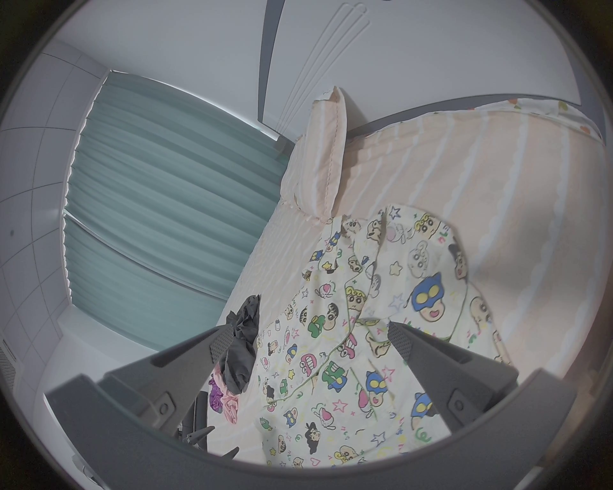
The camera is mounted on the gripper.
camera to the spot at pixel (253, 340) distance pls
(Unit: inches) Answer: 22.6 inches
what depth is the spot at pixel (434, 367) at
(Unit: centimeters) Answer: 4.7 centimeters
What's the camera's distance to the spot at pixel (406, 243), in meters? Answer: 0.238 meters
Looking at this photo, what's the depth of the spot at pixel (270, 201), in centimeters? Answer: 157.8 centimeters
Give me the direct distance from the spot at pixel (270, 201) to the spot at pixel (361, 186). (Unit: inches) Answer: 50.9 inches
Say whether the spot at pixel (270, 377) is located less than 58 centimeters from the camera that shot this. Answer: yes
